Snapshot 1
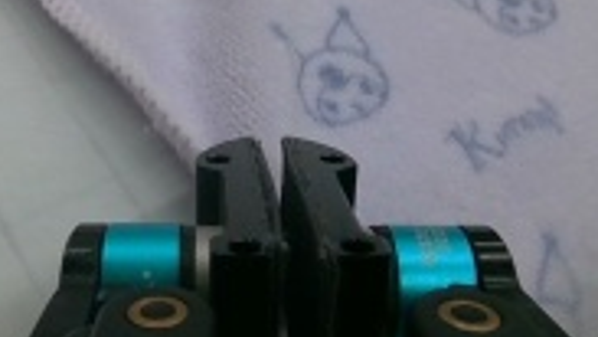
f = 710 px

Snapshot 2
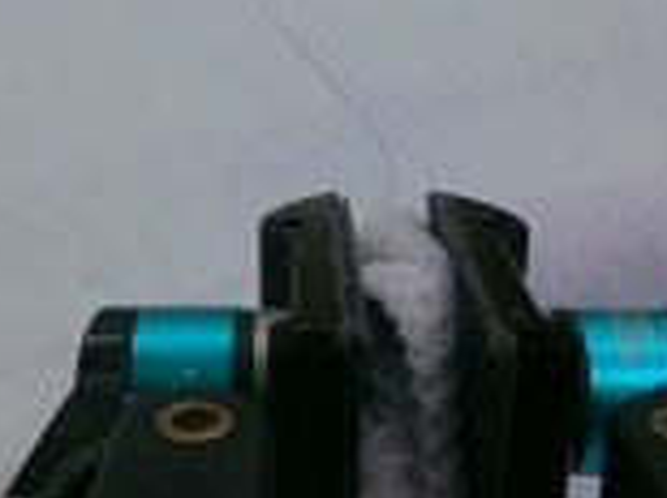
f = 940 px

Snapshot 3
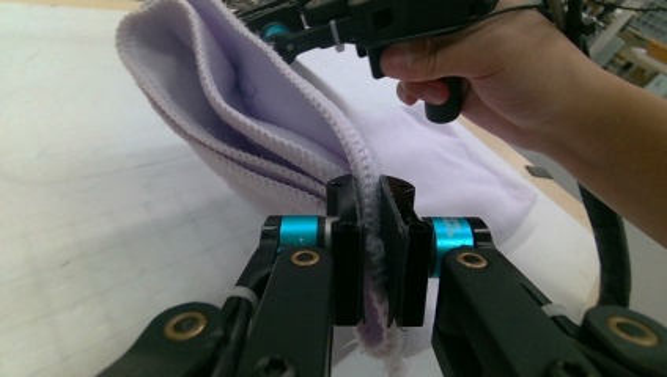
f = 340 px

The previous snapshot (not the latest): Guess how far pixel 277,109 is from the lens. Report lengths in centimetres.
21.6

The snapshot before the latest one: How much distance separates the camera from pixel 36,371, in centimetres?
15.7

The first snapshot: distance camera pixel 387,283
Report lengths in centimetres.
7.9

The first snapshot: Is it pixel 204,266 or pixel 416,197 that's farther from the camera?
pixel 416,197

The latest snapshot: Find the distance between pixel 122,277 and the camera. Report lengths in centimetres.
17.9

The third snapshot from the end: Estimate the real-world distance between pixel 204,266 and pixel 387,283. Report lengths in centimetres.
2.0

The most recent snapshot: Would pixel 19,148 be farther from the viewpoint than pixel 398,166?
no

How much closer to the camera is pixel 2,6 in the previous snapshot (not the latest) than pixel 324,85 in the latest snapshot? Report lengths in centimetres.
19.2

